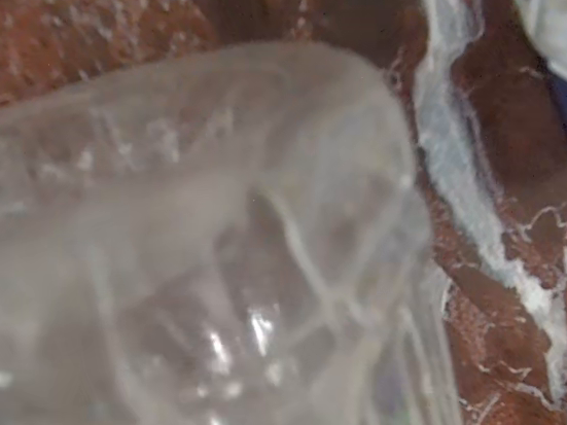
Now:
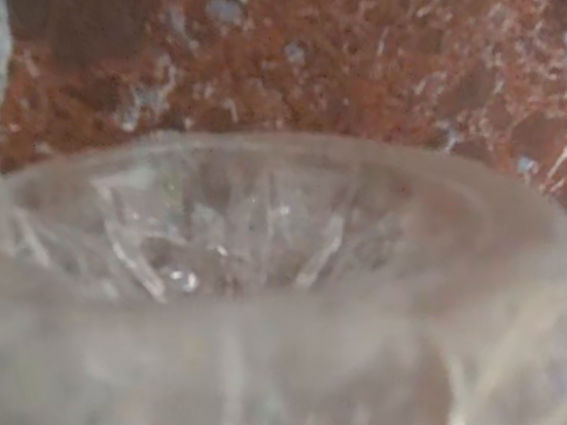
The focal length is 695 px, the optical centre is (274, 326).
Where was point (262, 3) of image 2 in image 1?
out of view
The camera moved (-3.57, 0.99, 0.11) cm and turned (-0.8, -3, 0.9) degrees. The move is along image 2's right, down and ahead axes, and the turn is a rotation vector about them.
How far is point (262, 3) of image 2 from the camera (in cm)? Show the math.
In image 1: out of view, so can't triangulate
Depth by eye ≈ 8.9 cm
